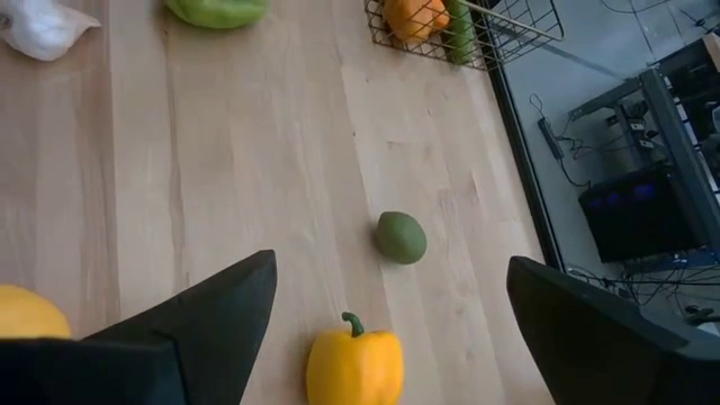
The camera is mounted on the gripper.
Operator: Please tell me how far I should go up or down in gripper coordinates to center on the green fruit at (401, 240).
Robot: down 10.8 cm
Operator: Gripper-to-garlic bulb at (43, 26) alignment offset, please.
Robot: left 23.8 cm, then up 8.3 cm
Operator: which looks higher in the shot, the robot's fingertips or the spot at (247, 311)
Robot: the robot's fingertips
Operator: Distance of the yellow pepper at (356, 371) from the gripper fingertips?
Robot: roughly 19.5 cm
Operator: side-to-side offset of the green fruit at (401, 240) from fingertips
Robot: right 2.7 cm
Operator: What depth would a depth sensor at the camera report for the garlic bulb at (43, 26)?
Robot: roughly 25.7 cm
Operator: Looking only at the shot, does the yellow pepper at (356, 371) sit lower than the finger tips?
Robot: yes
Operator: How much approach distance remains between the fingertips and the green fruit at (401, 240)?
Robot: roughly 23.8 cm
